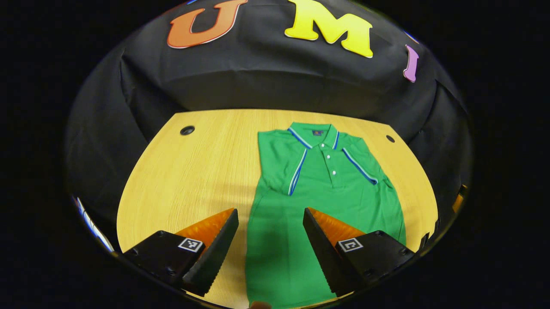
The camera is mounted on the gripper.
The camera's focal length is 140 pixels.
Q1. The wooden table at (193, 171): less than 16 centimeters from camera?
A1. No

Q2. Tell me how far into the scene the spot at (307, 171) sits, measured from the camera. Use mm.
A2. 307 millimeters

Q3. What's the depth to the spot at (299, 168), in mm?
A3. 307 millimeters

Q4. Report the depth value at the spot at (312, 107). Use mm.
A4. 479 millimeters

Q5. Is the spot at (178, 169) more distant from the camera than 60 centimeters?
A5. No

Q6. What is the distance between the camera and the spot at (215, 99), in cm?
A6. 43.0 centimeters

